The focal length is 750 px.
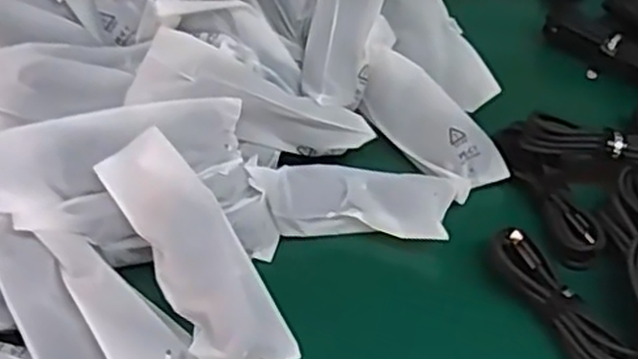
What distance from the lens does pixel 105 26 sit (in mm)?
499

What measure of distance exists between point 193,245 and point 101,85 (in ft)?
0.396

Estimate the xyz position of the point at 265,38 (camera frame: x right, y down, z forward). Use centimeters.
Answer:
(-3.6, -9.3, 52.1)

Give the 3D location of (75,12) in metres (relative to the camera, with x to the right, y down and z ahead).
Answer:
(-0.156, -0.104, 0.499)

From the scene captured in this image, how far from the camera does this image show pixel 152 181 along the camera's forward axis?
0.440 m

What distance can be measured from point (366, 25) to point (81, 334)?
27.7 cm

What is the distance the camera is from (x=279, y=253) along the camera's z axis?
476 millimetres

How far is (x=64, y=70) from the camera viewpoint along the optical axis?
46.0 cm

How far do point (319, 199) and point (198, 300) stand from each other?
10.3 centimetres

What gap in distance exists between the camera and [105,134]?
0.455 meters

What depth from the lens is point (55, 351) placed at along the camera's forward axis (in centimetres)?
41.6

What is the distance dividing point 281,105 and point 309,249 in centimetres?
9.5

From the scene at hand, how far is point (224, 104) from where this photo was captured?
0.479m

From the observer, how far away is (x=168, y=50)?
1.537ft

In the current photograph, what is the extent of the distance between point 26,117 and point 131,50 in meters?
0.079

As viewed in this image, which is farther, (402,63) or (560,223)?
(402,63)

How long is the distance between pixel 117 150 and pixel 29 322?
11.3cm

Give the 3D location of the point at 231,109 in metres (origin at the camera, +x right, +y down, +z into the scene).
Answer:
(-0.055, -0.042, 0.480)

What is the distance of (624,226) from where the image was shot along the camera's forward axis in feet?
1.470
